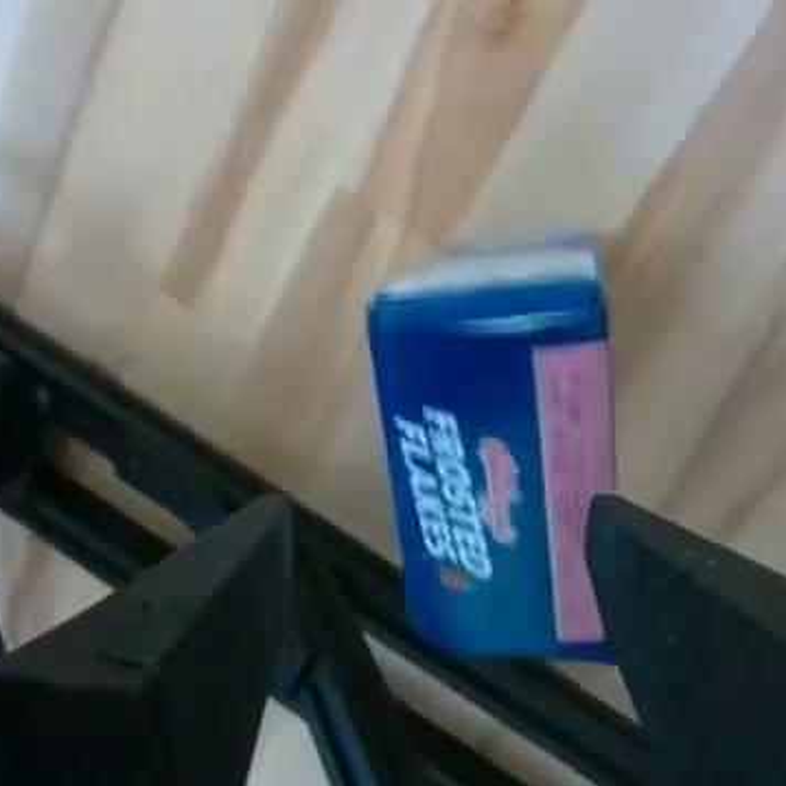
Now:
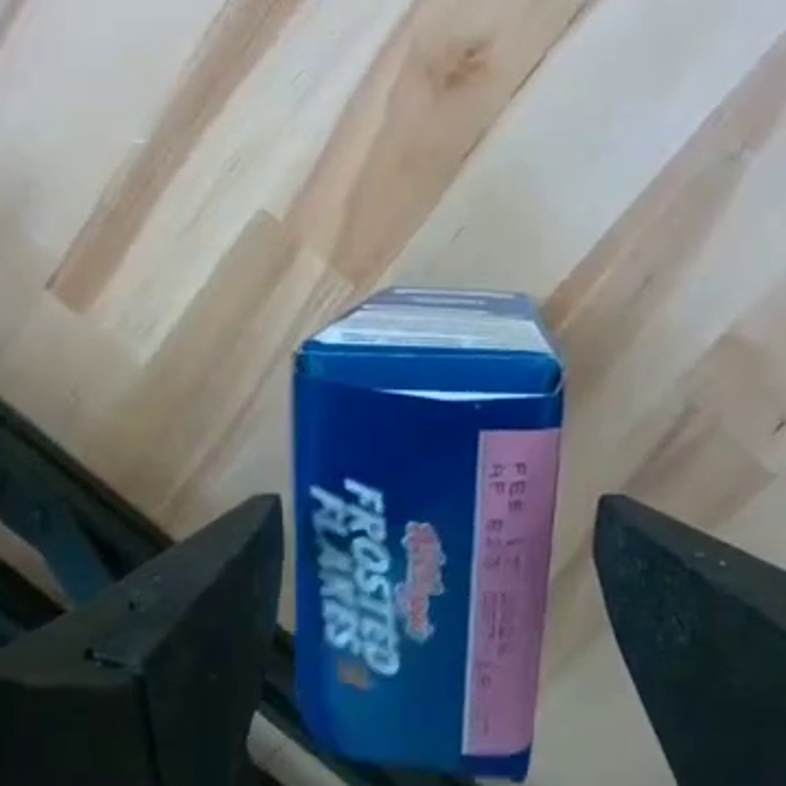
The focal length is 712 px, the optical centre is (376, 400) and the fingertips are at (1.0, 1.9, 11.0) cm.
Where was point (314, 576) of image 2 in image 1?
[409, 496]
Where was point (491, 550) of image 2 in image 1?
[557, 457]
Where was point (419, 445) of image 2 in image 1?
[482, 371]
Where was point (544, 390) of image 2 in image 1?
[589, 310]
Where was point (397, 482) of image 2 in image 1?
[467, 406]
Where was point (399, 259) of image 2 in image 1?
[471, 213]
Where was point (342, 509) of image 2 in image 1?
[424, 434]
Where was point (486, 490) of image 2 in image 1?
[547, 403]
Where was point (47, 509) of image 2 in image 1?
[185, 484]
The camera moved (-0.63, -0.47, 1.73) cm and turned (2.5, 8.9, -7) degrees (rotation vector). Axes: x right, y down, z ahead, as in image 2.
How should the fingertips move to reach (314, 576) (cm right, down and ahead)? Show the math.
Same point in image 1: (409, 496)
Lens distortion: small
Corrected for the turn = (409, 496) rotated by (-2.5, -8.9, 7) degrees = (284, 525)
Disparity in y = 525 - 576 = -51 px
Pixels from centre = 525 - 400 = 125 px
Depth = (focal length * move down - pixels from centre * move ahead) / disparity = (712 * (-0.47) - 125 * 1.73) / (-51) = (-334.64 - 216.25) / (-51) = -550.89 / (-51) = 10.8 cm
Right of the camera = (x - centre x) * depth / focal length = (314 - 376) * 10.8 / 712 = -0.9 cm
Down from the camera = (y - centre y) * depth / focal length = (576 - 400) * 10.8 / 712 = 2.7 cm
From the fingertips = (right, down, depth) - fingertips = (-0.9, 2.7, 10.8) - (1.0, 1.9, 11.0) = (-1.9, 0.8, -0.2) cm
Between the fingers? yes
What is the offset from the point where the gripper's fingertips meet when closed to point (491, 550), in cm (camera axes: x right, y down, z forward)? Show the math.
Same point in image 1: (557, 457)
Lens distortion: small
Corrected for the turn = (557, 457) rotated by (-2.5, -8.9, 7) degrees = (434, 501)
Disparity in x = 434 - 491 = -57 px
Pixels from centre = 434 - 376 = 58 px
Depth = (focal length * move right - pixels from centre * move ahead) / disparity = (712 * (-0.63) - 58 * 1.73) / (-57) = (-448.56 - 100.34) / (-57) = -548.9 / (-57) = 9.6 cm
Right of the camera = (x - centre x) * depth / focal length = (491 - 376) * 9.6 / 712 = 1.6 cm
Down from the camera = (y - centre y) * depth / focal length = (550 - 400) * 9.6 / 712 = 2.0 cm
From the fingertips = (right, down, depth) - fingertips = (1.6, 2.0, 9.6) - (1.0, 1.9, 11.0) = (0.6, 0.1, -1.4) cm
Between the fingers? yes
